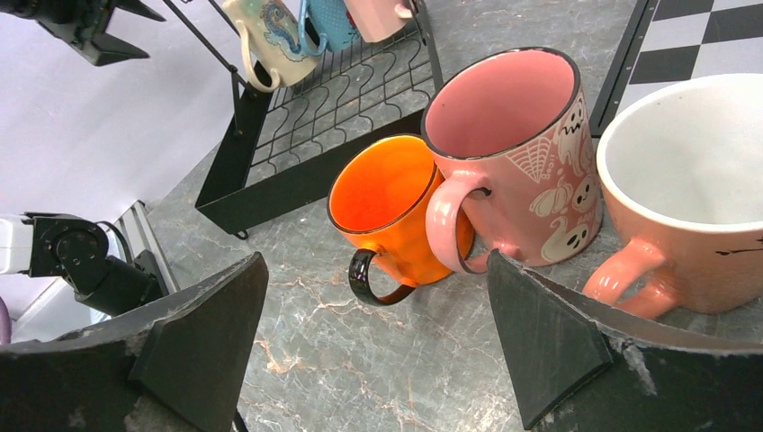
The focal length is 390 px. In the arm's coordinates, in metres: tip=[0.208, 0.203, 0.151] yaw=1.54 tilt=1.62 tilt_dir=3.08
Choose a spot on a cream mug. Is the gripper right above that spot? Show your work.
Cream mug: at (679, 153)
Spot straight below the gripper: (485, 379)
Offset right in the picture ≈ 0.135 m
Offset up in the picture ≈ 0.067 m
Picture right, in the arm's axes = (cos(yaw), sin(yaw)) = (cos(1.54), sin(1.54)) = (0.031, 1.000)
Picture up, in the arm's axes = (-sin(yaw), cos(yaw)) = (-1.000, 0.031)
Move = offset right × picture right + offset up × picture up = 0.135 × (0.031, 1.000) + 0.067 × (-1.000, 0.031) = (-0.063, 0.137) m
Goal = tip + move = (0.208, 0.203) + (-0.063, 0.137) = (0.145, 0.340) m
Distance to move = √((-0.063)² + 0.137²) = 0.151 m
Lined up (within 0.02 m)? 0.151 ≥ 0.02, so no
